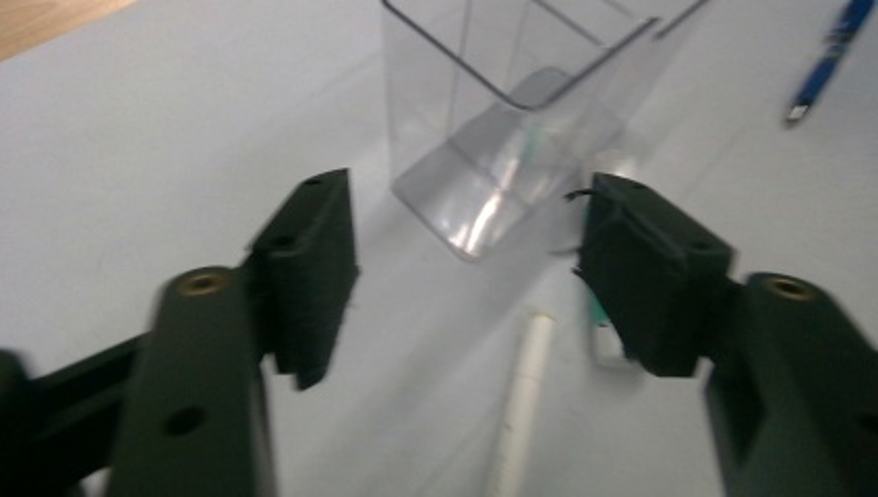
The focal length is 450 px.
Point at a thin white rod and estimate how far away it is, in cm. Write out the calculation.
Position in the image: (522, 398)
Edges: (503, 402), (537, 409)
Size in pixels = sqrt((537 - 503)**2 + (409 - 402)**2) = 35 px
Physical size ~ 1.3 cm
Distance from the camera = focal length * physical size / size in pixels = 450 * 1.3 / 35 = 16.7 cm
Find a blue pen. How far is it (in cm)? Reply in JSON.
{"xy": [827, 63], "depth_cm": 26.4}
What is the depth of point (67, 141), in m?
0.216
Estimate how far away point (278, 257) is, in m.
0.076
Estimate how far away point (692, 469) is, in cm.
17.2
